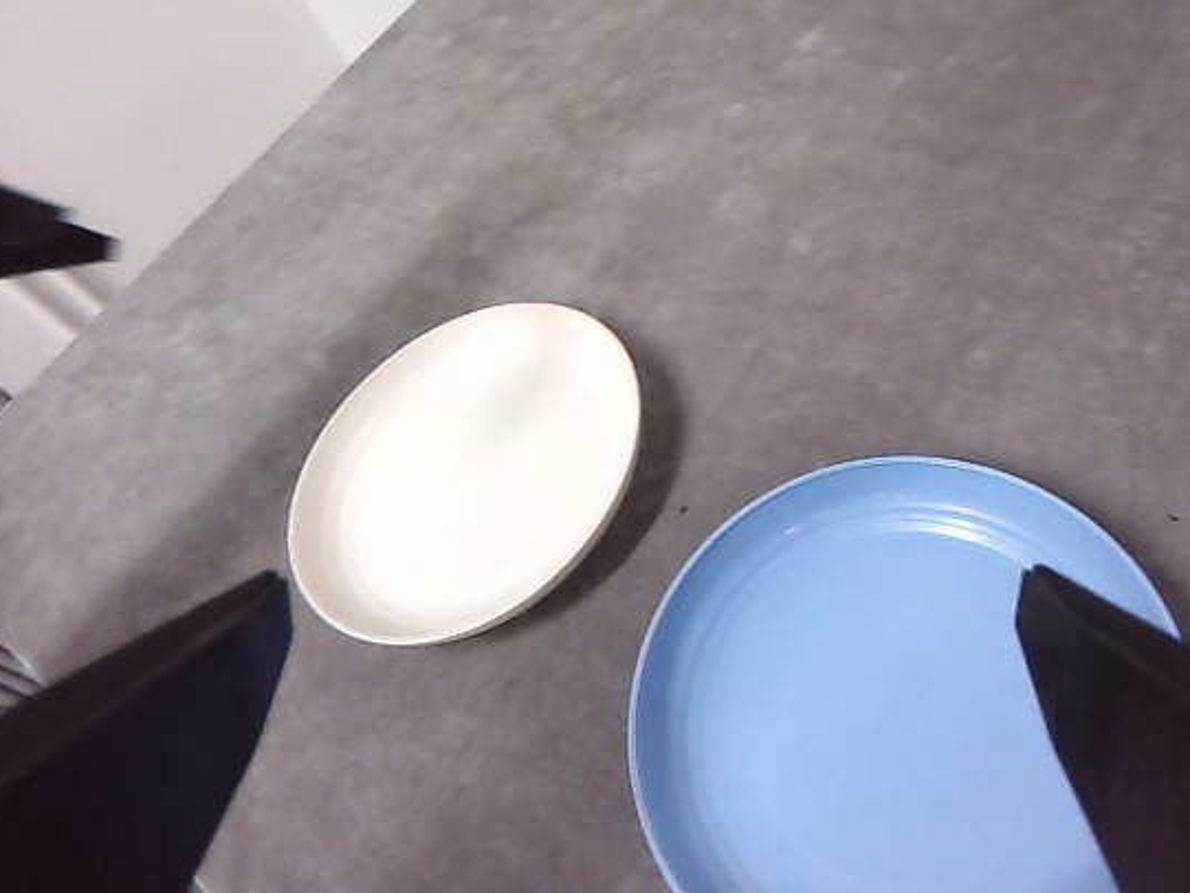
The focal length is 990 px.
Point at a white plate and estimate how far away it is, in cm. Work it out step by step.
Location: (474, 471)
Edges: (323, 620), (611, 332)
Size in the image = √((611 − 323)² + (620 − 332)²) = 407 px
Real size ≈ 19.6 cm
Distance from the camera = focal length × real size / size in the image = 990 × 19.6 / 407 = 47.7 cm
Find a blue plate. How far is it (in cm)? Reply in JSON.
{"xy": [900, 685], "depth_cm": 37.5}
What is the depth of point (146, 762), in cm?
9.4
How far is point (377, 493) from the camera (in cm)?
53.5
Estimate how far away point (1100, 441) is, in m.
0.41
